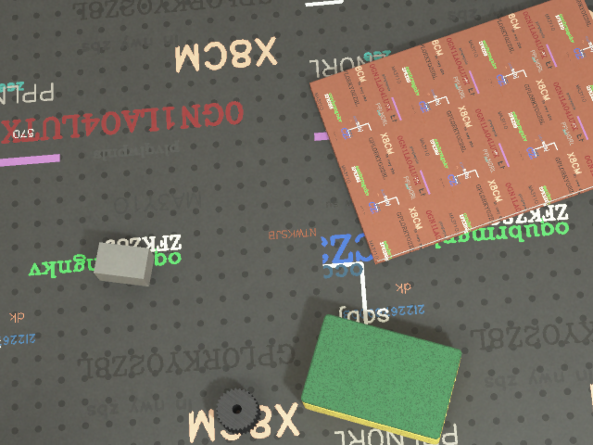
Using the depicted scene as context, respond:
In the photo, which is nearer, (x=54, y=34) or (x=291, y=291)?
(x=291, y=291)

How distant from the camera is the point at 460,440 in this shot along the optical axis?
1.037 meters

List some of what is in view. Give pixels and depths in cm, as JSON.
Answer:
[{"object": "block", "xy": [124, 264], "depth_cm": 107.1}, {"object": "sponge", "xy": [381, 378], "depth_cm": 102.0}, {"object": "gear", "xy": [235, 404], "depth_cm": 103.5}]

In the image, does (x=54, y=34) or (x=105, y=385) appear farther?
(x=54, y=34)

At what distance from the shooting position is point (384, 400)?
3.331 feet

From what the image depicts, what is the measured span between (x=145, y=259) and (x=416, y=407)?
238 mm

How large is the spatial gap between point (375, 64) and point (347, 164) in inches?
3.47

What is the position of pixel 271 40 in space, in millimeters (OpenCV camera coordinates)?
(-21, -150, 1143)

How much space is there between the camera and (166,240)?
110.0cm

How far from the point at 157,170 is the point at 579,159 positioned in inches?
13.17

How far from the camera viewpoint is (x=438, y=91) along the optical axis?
110.9 cm

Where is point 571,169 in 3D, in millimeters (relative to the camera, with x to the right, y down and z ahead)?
(214, -42, 1082)

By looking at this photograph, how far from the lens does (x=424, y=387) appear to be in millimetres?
1016

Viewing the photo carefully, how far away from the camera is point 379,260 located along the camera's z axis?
1073 millimetres

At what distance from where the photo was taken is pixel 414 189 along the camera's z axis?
3.564 feet

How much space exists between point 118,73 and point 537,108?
34.3cm

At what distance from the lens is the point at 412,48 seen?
112.1 cm
